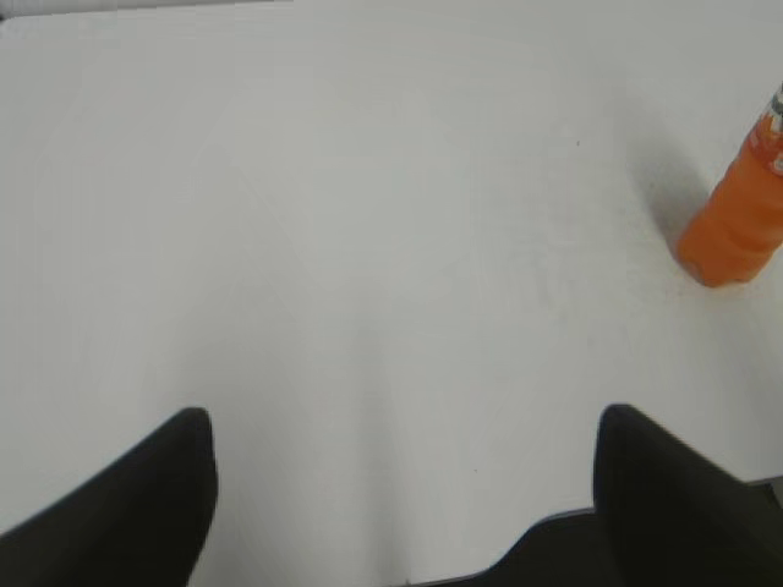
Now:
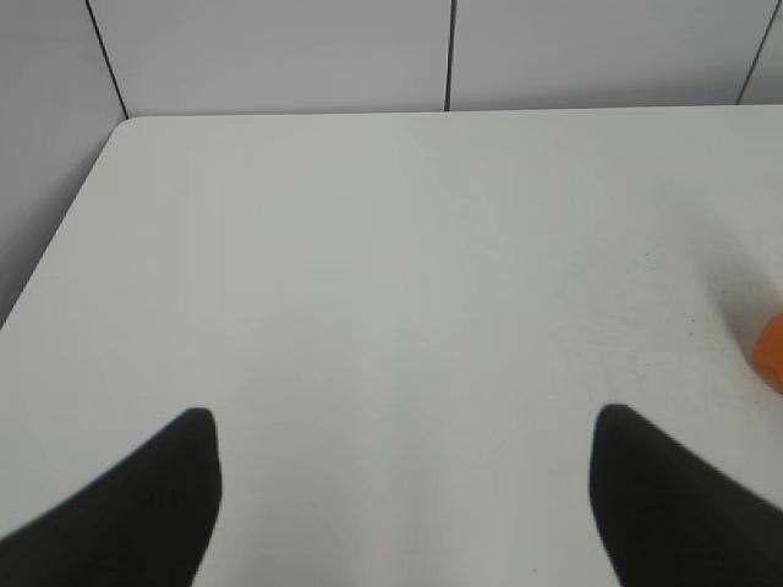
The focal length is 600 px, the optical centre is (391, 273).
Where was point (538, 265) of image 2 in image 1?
[473, 170]
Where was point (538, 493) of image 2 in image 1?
[478, 398]
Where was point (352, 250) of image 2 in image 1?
[280, 163]
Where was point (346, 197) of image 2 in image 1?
[268, 103]
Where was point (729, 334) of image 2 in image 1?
[656, 228]
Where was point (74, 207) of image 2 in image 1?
out of view
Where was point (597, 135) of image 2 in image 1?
[530, 21]
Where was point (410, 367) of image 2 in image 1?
[348, 285]
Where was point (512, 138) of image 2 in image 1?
[441, 28]
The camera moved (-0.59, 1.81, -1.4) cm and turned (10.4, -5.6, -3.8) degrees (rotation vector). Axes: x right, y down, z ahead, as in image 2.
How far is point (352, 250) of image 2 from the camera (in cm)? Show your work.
In image 1: (280, 163)
Lens distortion: small
Corrected for the turn = (280, 163) rotated by (-10.4, 5.6, 3.8) degrees = (345, 269)
Shift in y = 269 - 250 = 19 px
Pixels from centre = 269 - 273 = -4 px
Depth = (focal length * move down - pixels from centre * move ahead) / shift = (600 * 1.81 - (-4) * (-1.4)) / 19 = (1086 - 5.6) / 19 = 1080.4 / 19 = 56.9 cm
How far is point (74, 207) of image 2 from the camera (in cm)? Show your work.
In image 1: out of view, so can't triangulate
Depth by eye: about 61.7 cm
